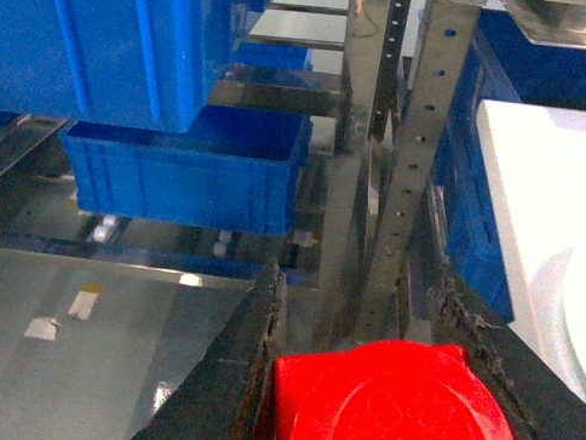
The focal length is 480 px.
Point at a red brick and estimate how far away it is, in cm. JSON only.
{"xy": [384, 404], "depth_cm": 6.2}
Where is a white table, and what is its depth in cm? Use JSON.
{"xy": [547, 170], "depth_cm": 38.9}
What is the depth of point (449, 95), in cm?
57.2
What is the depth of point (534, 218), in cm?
35.1
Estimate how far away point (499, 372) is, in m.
0.07
